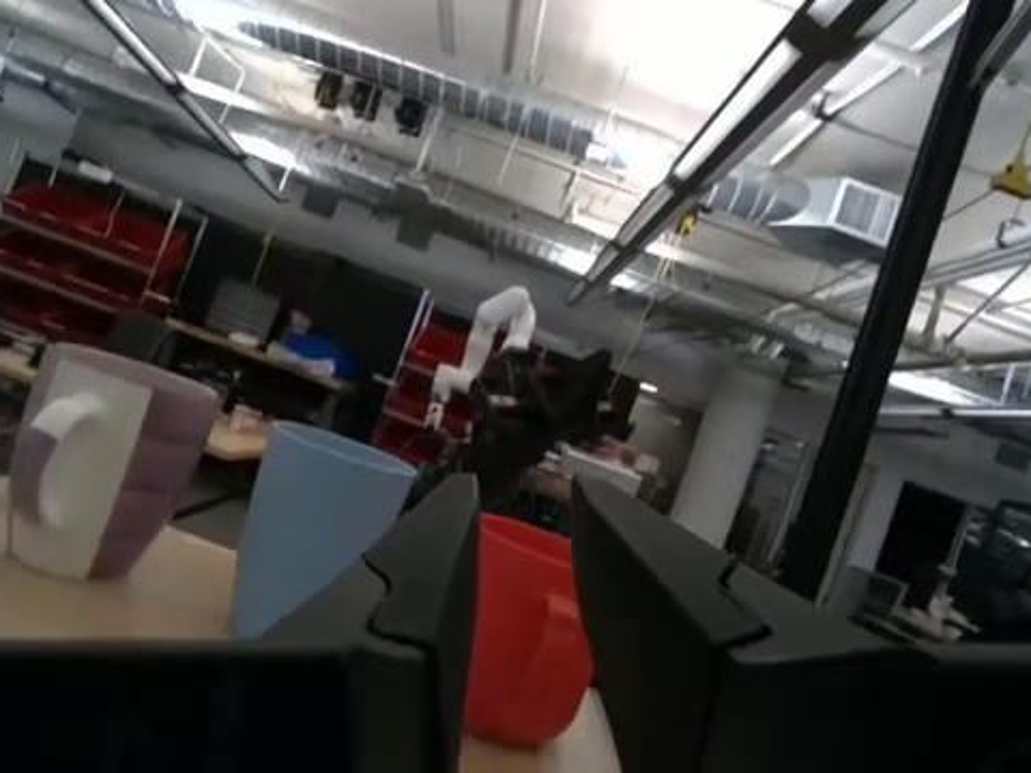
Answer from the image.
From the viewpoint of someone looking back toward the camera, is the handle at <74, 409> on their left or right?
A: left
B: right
B
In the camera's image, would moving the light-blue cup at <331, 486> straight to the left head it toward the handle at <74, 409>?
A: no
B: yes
B
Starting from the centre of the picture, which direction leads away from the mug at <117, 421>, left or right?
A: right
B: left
A
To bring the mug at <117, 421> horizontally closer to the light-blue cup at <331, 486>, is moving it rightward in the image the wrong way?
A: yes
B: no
B
